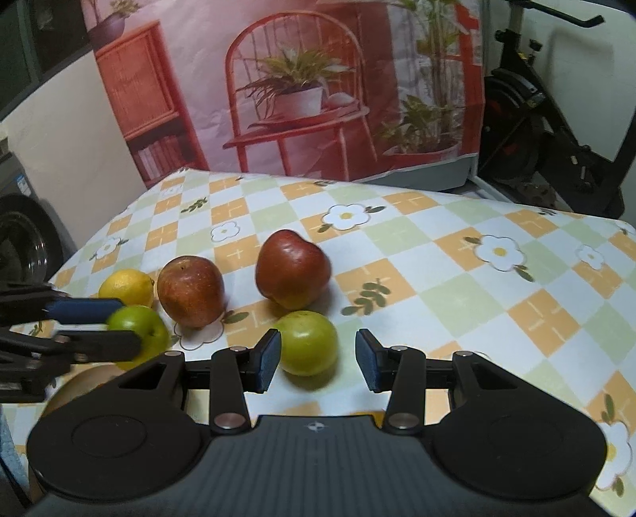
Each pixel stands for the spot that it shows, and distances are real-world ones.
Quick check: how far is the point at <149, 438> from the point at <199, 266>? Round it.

21 cm

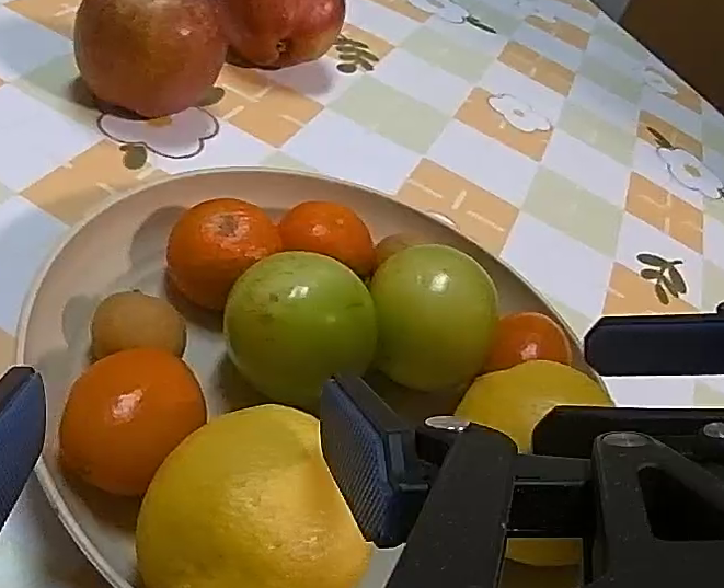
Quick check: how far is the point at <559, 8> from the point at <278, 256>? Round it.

55 cm

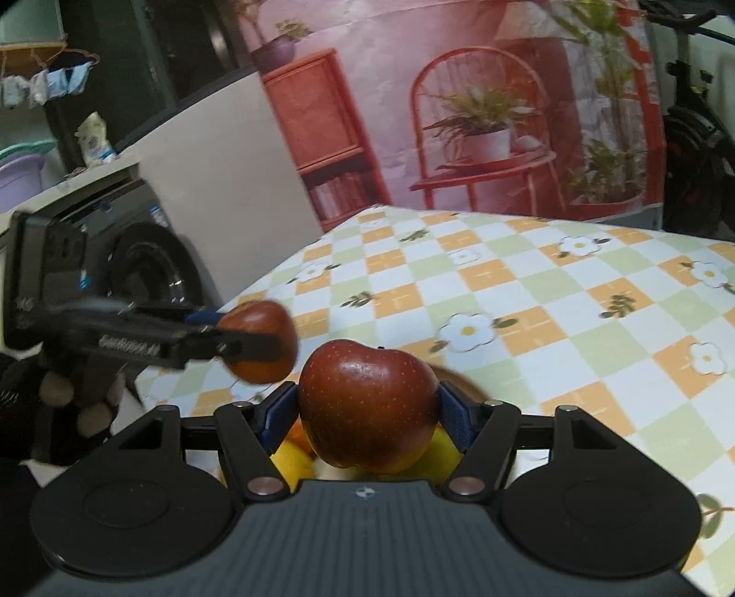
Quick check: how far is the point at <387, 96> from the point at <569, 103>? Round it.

55 cm

